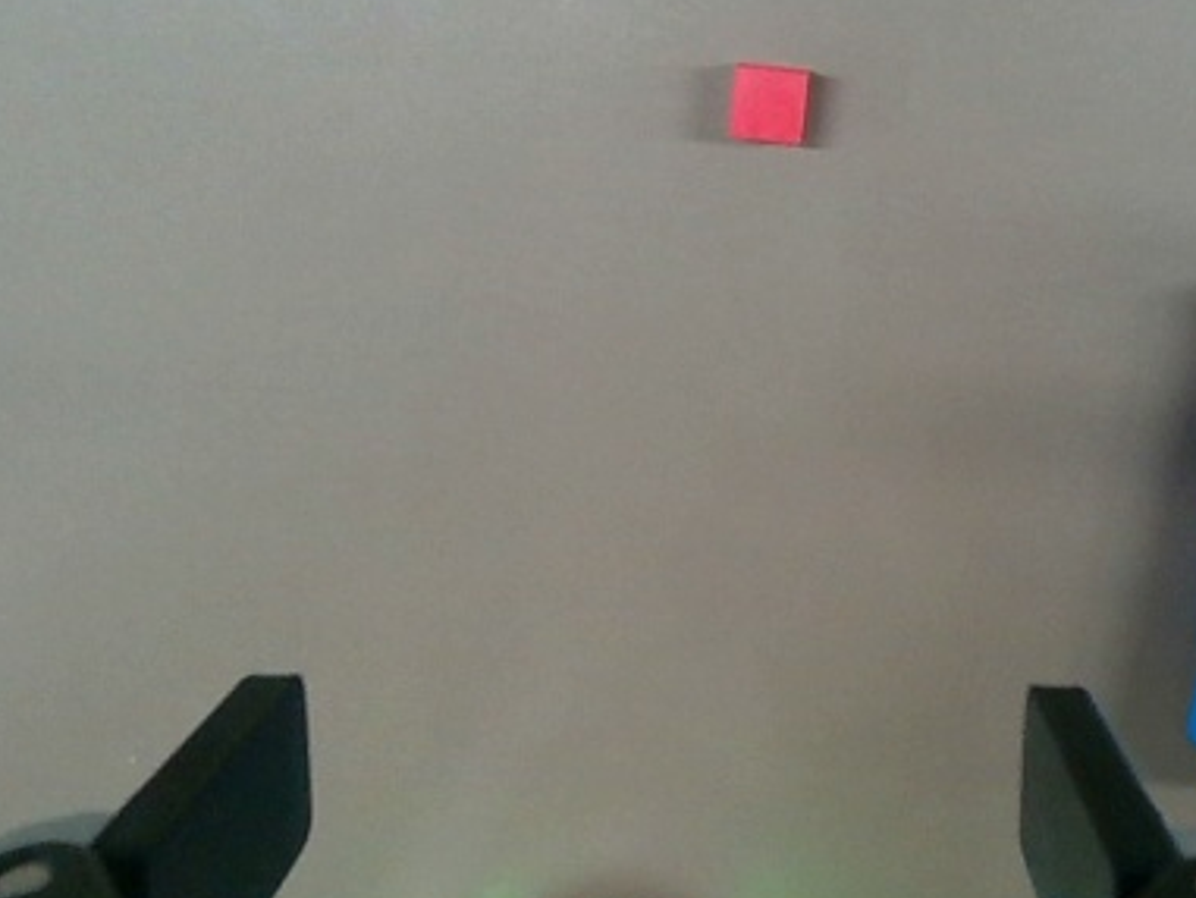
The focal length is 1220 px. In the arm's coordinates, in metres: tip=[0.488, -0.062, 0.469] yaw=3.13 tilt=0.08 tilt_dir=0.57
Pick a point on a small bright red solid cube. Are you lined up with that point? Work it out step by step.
Small bright red solid cube: pixel (773, 98)
Spot straight below the gripper: (784, 307)
Gap right in the picture ≈ -0.002 m
Gap up in the picture ≈ 0.103 m
Picture right, in the arm's axes = (cos(yaw), sin(yaw)) = (cos(3.13), sin(3.13)) = (-1.000, 0.012)
Picture up, in the arm's axes = (-sin(yaw), cos(yaw)) = (-0.012, -1.000)
Move = gap right × picture right + gap up × picture up = -0.002 × (-1.000, 0.012) + 0.103 × (-0.012, -1.000) = (0.001, -0.103) m
New position = tip + move = (0.488, -0.062) + (0.001, -0.103) = (0.489, -0.165) m
Distance to move = √(0.001² + (-0.103)²) = 0.103 m
Lined up (within 0.02 m)? 0.103 ≥ 0.02, so no
